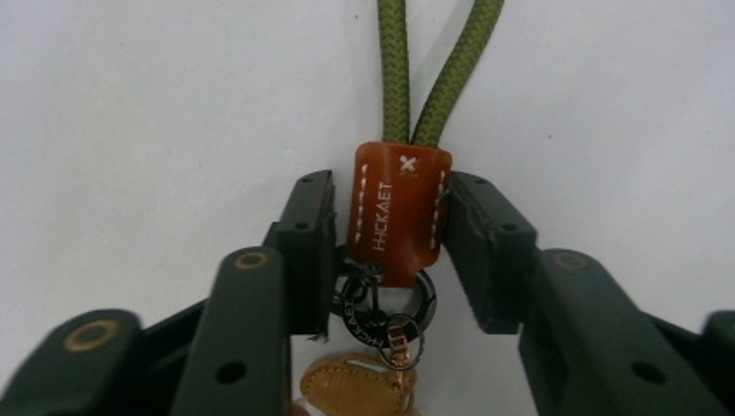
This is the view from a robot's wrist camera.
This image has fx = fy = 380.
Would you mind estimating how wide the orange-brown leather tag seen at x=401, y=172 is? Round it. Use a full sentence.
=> The span of the orange-brown leather tag seen at x=401, y=172 from edge to edge is 1 in.
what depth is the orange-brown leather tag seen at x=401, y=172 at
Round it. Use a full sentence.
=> The depth of the orange-brown leather tag seen at x=401, y=172 is 3 in.
